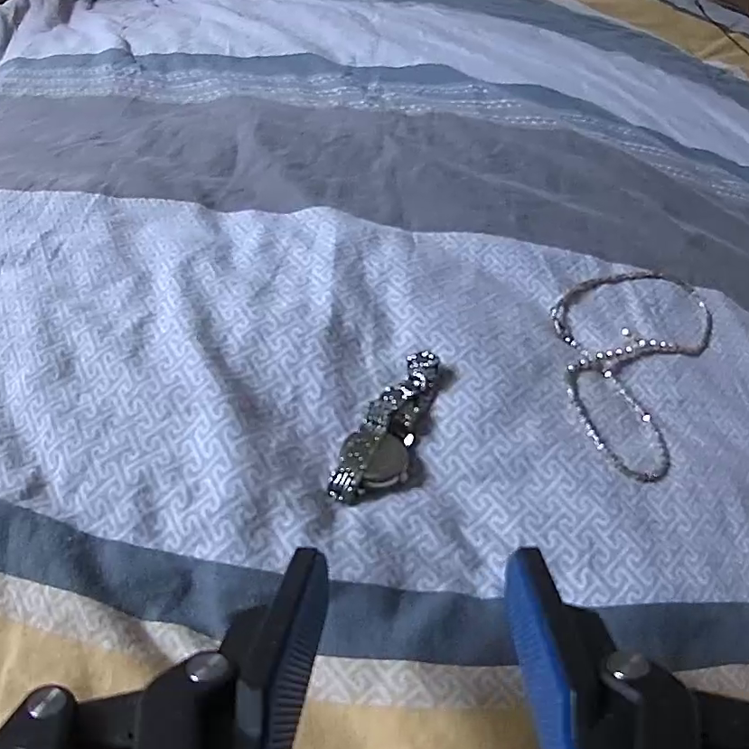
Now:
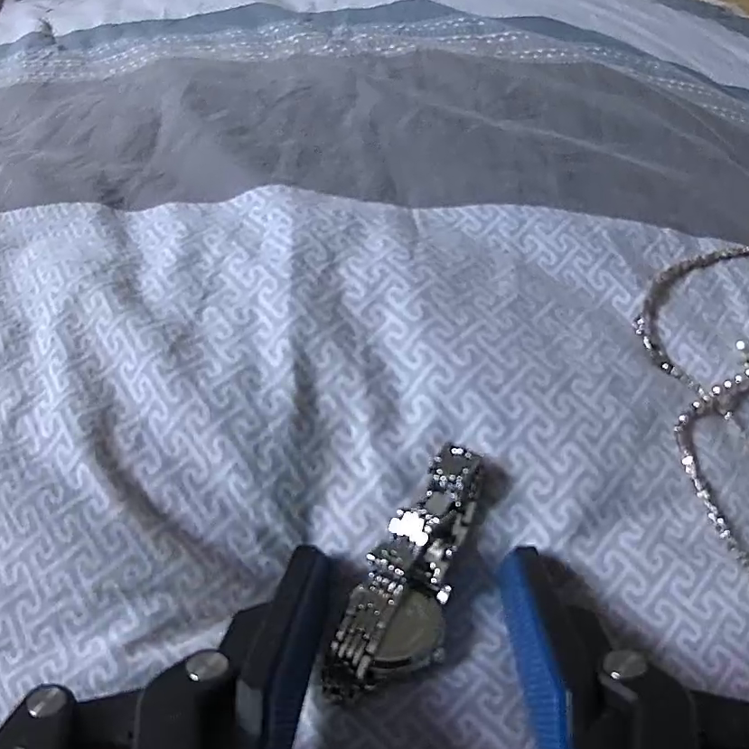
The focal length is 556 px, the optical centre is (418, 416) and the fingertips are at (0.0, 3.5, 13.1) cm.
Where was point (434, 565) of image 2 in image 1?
[407, 416]
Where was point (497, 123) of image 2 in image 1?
[481, 175]
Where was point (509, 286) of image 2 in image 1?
[468, 282]
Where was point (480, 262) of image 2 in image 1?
[452, 266]
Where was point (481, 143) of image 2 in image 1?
[466, 190]
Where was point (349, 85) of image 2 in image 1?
[378, 137]
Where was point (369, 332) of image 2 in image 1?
[378, 296]
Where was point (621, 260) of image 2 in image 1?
[549, 274]
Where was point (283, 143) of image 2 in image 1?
[330, 179]
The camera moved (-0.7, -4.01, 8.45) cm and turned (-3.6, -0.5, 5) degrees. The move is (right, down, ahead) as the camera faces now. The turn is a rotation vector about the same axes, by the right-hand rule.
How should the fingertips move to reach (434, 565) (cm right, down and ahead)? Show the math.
Same point in image 1: (407, 416)
Lens distortion: small
Corrected for the turn = (407, 416) rotated by (3.6, 0.5, -5) degrees = (410, 382)
Parallax in y = 382 - 565 = -183 px
Pixels from centre = 382 - 416 = -34 px
Depth = (focal length * move down - pixels from centre * move ahead) / parallax = (556 * (-4.01) - (-34) * 8.45) / (-183) = (-2229.56 - (-287.3)) / (-183) = -1942.26 / (-183) = 10.6 cm
Right of the camera = (x - centre x) * depth / focal length = (434 - 418) * 10.6 / 556 = 0.3 cm
Down from the camera = (y - centre y) * depth / focal length = (565 - 416) * 10.6 / 556 = 2.8 cm
Offset = (right, down, depth) - fingertips = (0.3, 2.8, 10.6) - (0.0, 3.5, 13.1) = (0.3, -0.7, -2.5) cm
Would closing now pinch that exact spot? maybe
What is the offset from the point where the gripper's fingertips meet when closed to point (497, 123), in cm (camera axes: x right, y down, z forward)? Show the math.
Same point in image 1: (481, 175)
Lens distortion: too large to triangulate
Depth by eye ≈ 21.1 cm
Right of the camera ≈ 3.4 cm
Down from the camera ≈ -12.5 cm
Offset = (right, down, depth) - fingertips = (3.4, -12.5, 21.1) - (0.0, 3.5, 13.1) = (3.4, -16.0, 8.0) cm
Would closing now pinch that exact spot? no
